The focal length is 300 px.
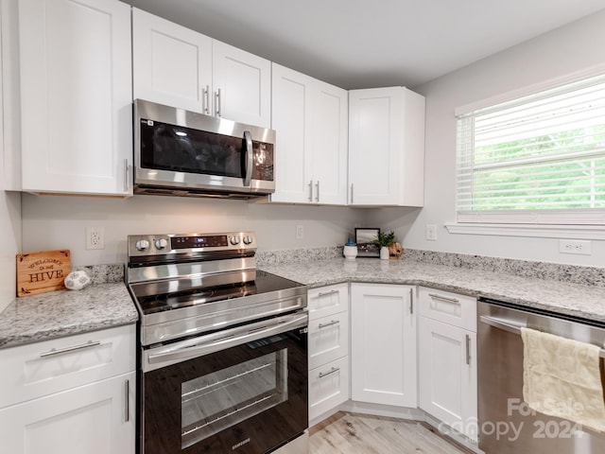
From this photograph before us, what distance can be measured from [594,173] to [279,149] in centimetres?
178

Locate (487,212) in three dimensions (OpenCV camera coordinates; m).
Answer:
(1.28, -0.10, 2.06)

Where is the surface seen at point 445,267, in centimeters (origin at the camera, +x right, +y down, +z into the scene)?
(106, 30, 219)

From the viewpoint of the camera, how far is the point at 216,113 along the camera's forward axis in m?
1.64

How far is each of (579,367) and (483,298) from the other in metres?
0.42

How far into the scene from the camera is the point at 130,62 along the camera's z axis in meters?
1.40

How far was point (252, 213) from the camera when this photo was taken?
2.17 meters

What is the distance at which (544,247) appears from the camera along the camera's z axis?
1.78 meters

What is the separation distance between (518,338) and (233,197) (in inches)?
67.6

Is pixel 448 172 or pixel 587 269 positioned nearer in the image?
pixel 587 269

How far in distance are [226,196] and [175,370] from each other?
1.06m

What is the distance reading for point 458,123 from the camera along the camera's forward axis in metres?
2.20

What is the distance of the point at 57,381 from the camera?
1011mm

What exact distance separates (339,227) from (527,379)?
168 centimetres

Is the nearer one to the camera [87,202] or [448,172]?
[87,202]

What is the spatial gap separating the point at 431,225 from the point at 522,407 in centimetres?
132

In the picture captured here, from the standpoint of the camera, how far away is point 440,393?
1701mm

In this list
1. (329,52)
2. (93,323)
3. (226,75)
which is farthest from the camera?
(329,52)

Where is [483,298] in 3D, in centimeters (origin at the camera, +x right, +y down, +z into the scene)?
(91, 36, 150)

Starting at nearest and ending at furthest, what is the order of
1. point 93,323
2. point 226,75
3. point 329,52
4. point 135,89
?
point 93,323
point 135,89
point 226,75
point 329,52

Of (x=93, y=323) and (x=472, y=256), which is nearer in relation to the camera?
(x=93, y=323)

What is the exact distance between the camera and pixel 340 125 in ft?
7.43

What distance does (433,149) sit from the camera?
2.36 metres
